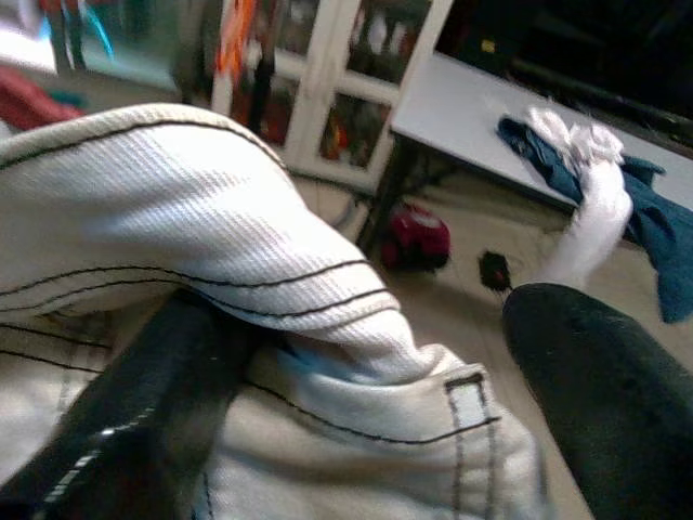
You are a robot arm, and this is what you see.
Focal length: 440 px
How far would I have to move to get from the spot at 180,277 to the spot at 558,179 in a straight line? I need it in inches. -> around 30.9 inches
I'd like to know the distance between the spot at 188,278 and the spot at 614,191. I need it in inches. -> around 31.4 inches
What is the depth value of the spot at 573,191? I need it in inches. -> around 28.7 inches
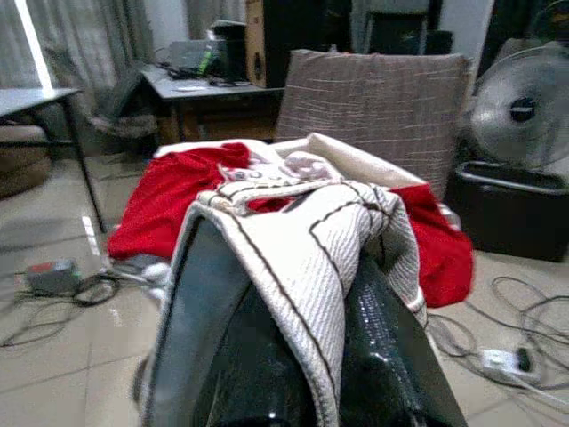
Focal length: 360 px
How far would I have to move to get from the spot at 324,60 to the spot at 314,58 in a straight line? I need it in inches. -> around 1.0 inches
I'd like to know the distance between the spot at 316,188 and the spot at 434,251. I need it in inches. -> around 13.3 inches
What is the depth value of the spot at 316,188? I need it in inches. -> around 3.4 inches
